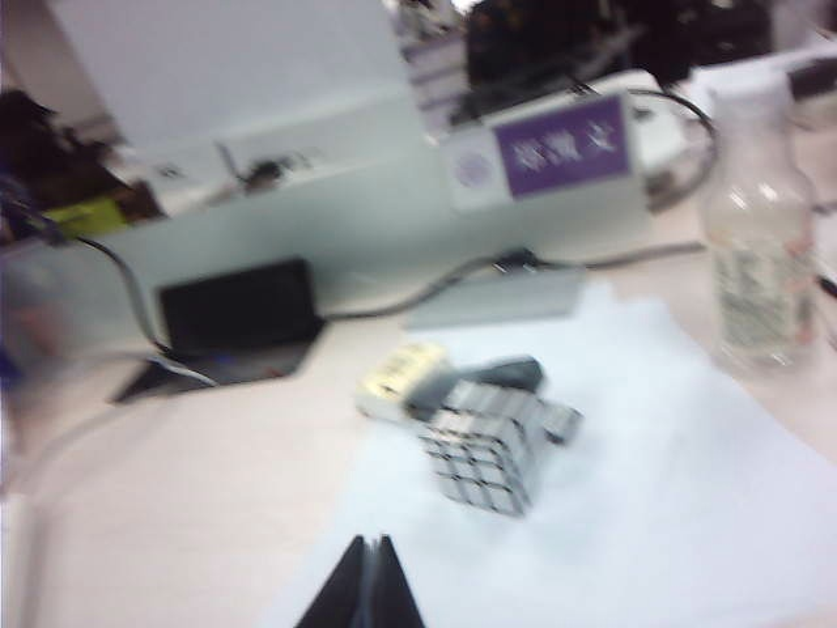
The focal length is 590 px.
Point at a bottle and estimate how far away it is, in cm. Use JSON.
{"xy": [756, 212], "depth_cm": 35.8}
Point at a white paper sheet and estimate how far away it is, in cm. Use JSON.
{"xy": [684, 513], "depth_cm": 34.3}
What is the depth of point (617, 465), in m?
0.389
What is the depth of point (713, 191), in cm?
37.7
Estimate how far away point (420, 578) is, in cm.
36.2
